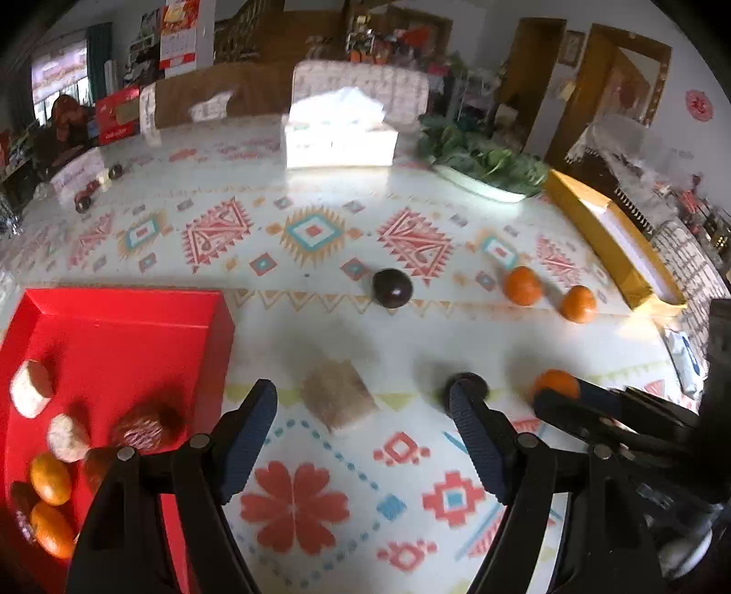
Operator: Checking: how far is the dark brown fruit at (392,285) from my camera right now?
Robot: Around 18.0 cm
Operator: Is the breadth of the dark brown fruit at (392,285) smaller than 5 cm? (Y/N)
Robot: Y
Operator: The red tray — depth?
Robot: Around 13.9 cm
